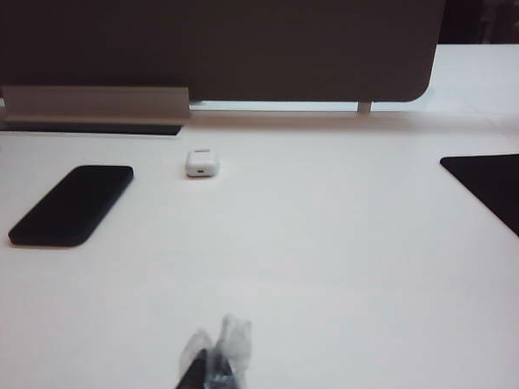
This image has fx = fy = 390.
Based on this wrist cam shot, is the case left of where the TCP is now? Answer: yes
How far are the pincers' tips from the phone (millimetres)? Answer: around 394 mm
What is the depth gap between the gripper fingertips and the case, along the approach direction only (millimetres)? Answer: around 400 mm
